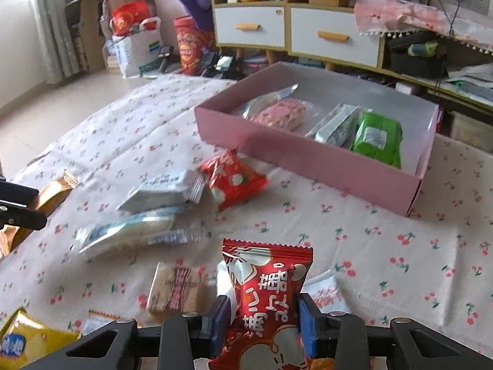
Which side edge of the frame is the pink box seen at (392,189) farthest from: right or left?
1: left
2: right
1
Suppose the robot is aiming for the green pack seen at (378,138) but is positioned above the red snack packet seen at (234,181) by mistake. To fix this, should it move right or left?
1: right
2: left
1
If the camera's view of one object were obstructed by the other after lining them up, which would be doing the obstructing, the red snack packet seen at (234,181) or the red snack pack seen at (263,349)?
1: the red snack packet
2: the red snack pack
2
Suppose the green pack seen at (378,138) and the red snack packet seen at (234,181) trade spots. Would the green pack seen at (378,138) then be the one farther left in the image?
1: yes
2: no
1
